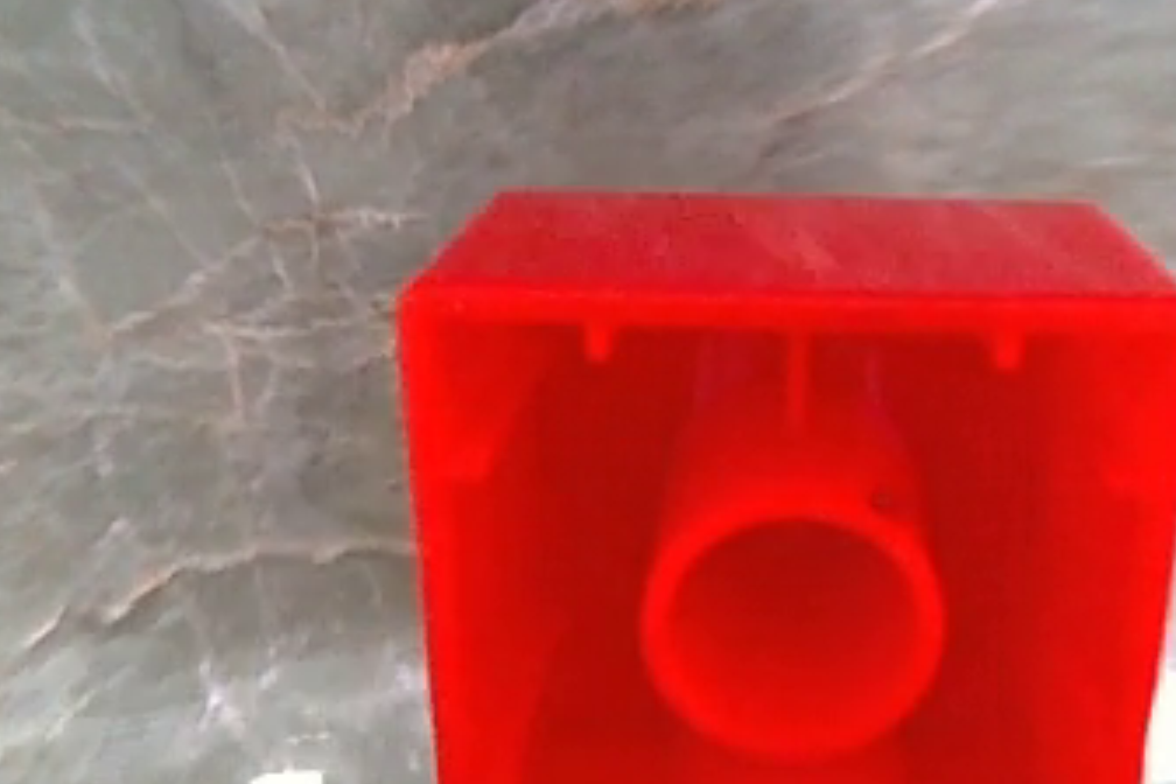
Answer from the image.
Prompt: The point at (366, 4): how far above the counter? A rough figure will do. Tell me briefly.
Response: Its height is 0 inches.

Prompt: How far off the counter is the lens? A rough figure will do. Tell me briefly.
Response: The camera is at 4 inches.

